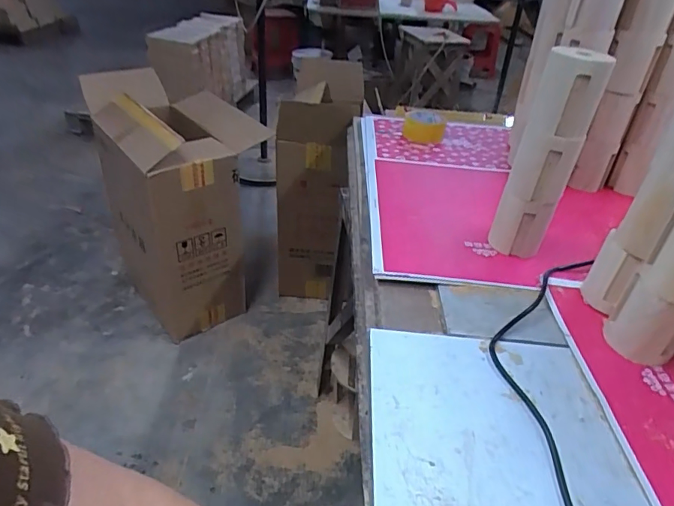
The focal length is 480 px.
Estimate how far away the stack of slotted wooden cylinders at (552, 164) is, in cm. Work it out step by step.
Edge pixels: (586, 49), (505, 255)
Real span ≈ 32.0 cm
Span in the image = sqrt((586 - 505)^2 + (255 - 49)^2) = 221 px
Distance from the camera = focal length * real span / span in the image = 480 * 32.0 / 221 = 69.5 cm
